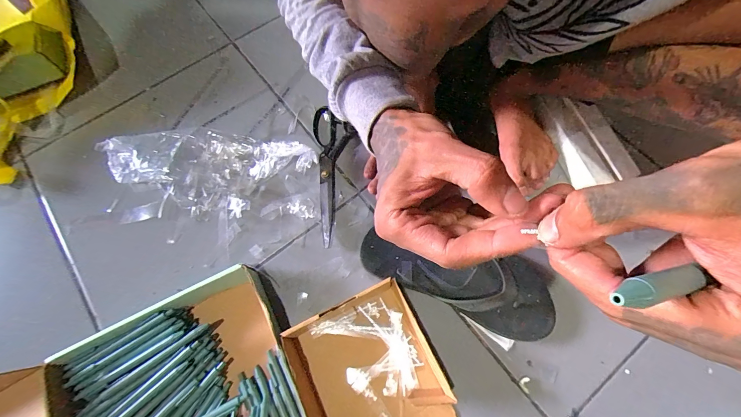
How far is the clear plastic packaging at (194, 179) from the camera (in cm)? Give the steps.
Opposite edges: (96, 149), (317, 180)
Actual size ≈ 34.2 cm
Apparent size = √((317 − 96)² + (180 − 149)²) = 223 px
Focal length ≈ 320 px
Distance = focal length × actual size / apparent size = 320 × 34.2 / 223 = 49.1 cm
